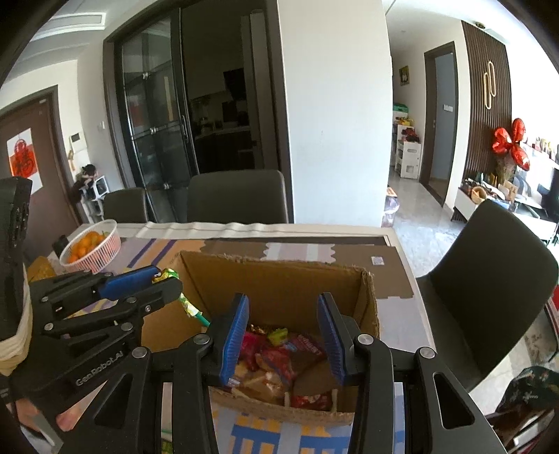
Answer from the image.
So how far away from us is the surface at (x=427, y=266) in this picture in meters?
1.4
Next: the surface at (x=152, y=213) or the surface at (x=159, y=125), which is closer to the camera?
surface at (x=159, y=125)
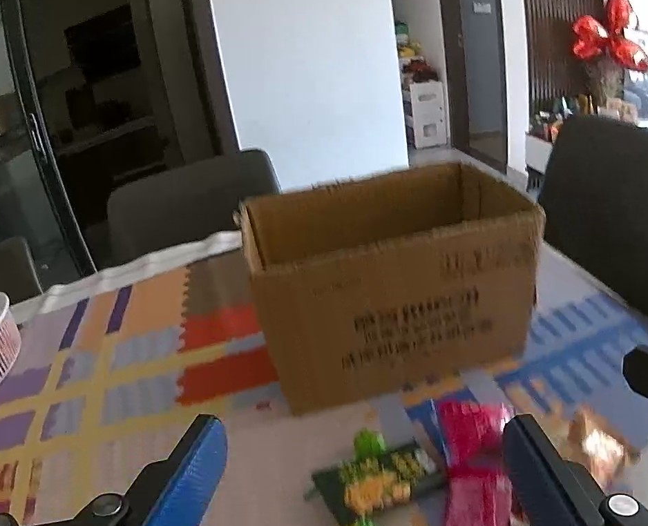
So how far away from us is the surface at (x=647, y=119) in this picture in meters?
2.6
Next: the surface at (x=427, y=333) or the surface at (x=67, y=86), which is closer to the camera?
surface at (x=427, y=333)
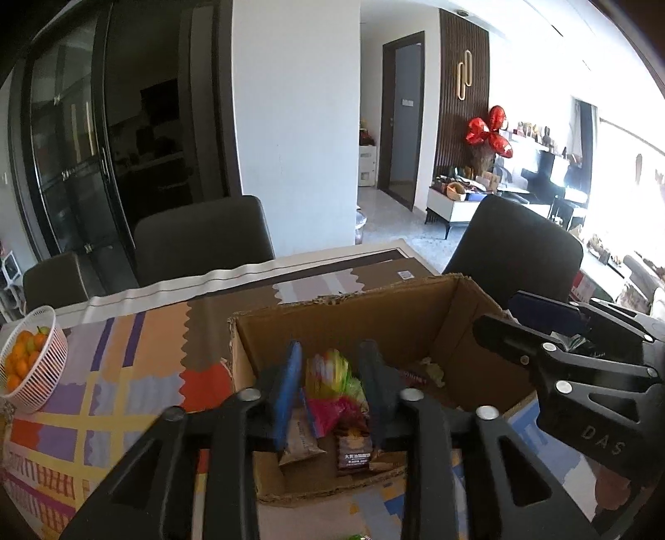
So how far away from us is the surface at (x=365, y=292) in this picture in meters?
0.2
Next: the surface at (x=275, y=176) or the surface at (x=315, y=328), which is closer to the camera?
surface at (x=315, y=328)
